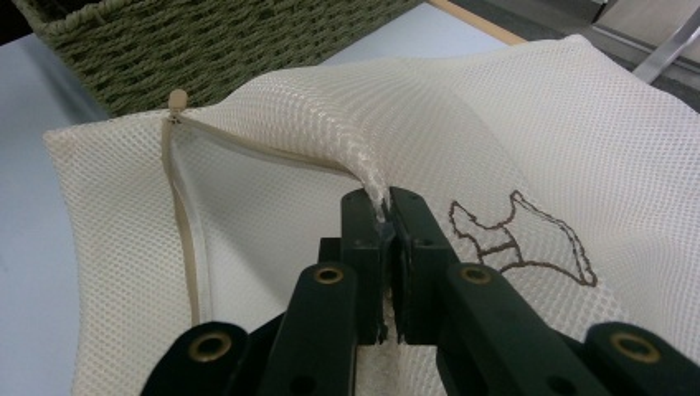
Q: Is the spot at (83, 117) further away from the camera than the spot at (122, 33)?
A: yes
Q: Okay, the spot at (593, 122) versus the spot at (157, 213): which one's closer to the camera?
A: the spot at (157, 213)
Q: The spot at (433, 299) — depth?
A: ~8 centimeters
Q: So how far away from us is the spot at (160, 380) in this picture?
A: ~5 centimeters
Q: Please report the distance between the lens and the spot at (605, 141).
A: ~29 centimeters
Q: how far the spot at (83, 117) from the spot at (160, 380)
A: ~36 centimeters
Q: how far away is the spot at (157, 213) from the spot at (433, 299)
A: ~19 centimeters
